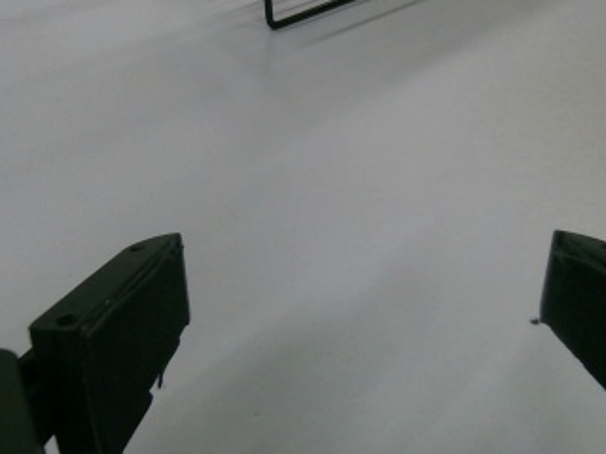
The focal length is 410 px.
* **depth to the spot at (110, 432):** 6.6 centimetres.
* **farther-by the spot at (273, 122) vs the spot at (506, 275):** 4.8 centimetres.
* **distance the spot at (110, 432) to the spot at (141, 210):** 10.8 centimetres.
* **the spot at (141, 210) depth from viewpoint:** 16.2 centimetres.
